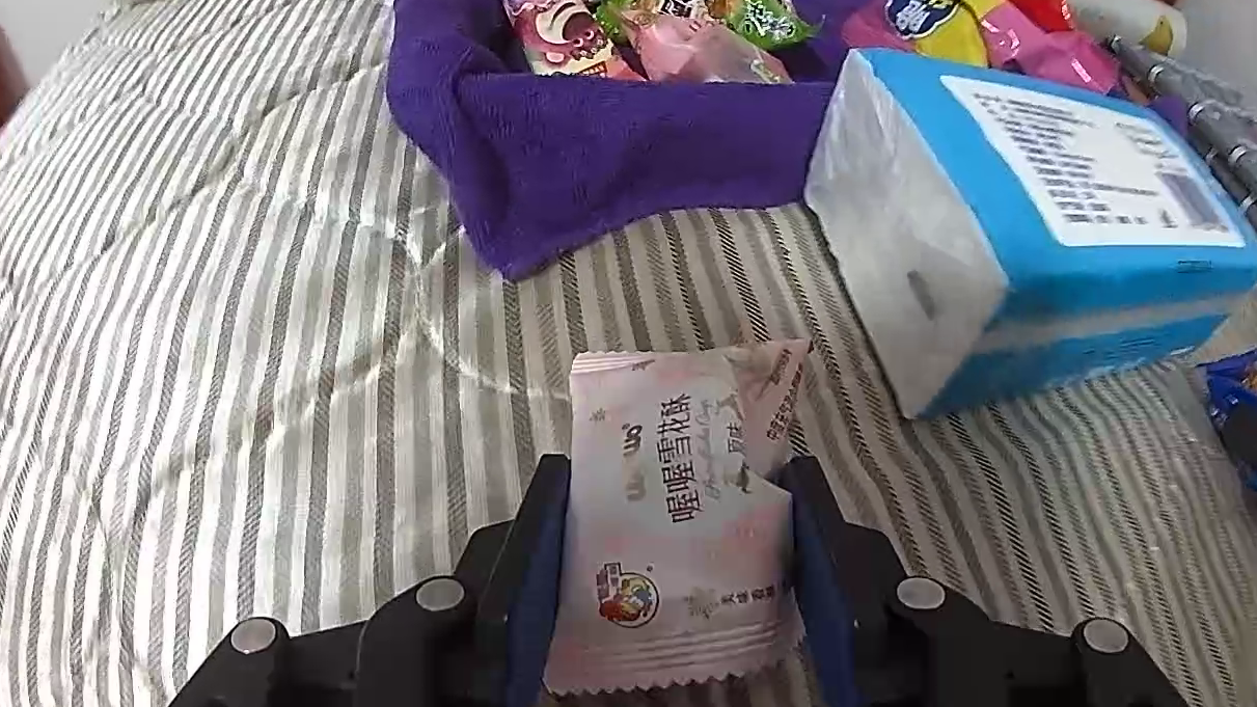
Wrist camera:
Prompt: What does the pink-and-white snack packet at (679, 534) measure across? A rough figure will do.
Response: 0.04 metres

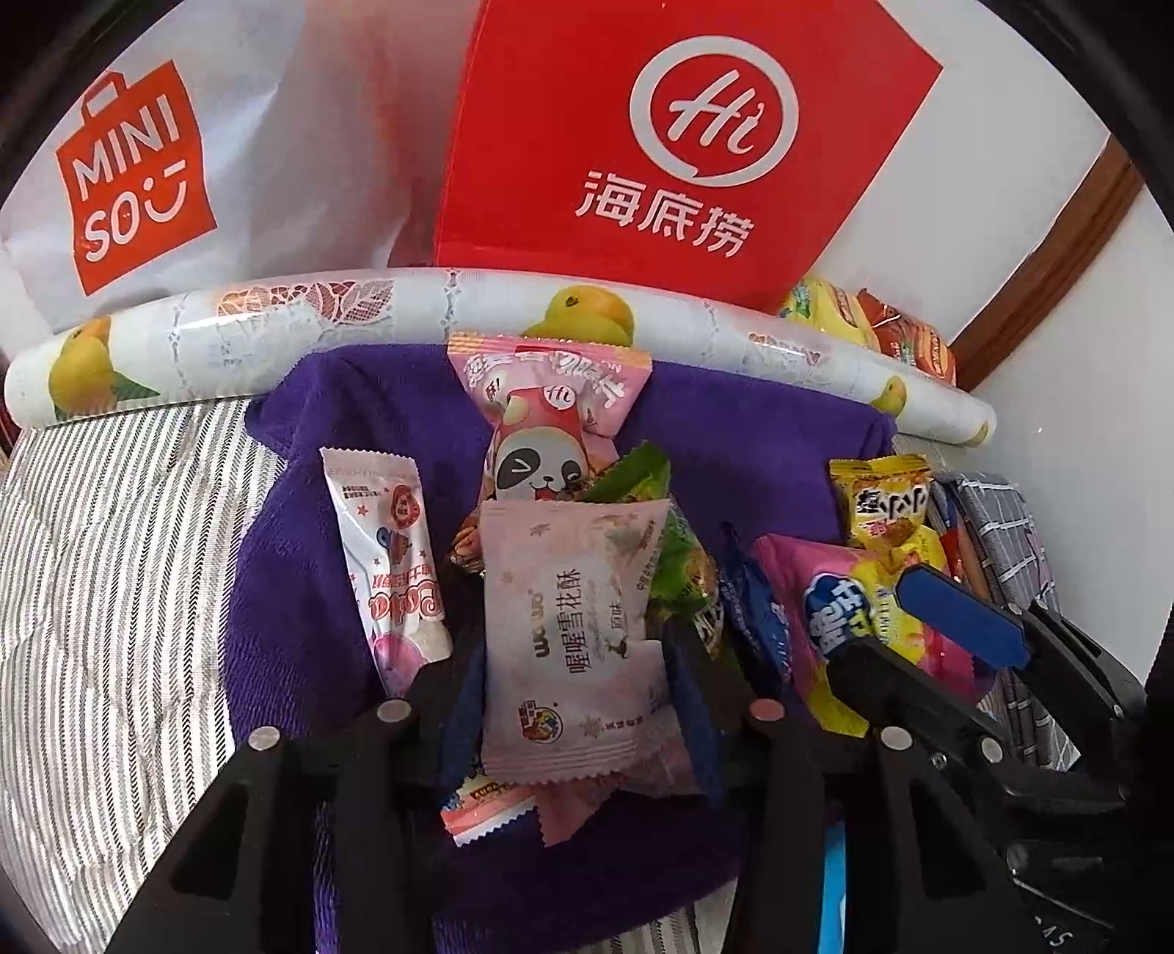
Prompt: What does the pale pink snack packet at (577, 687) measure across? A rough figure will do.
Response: 0.04 metres

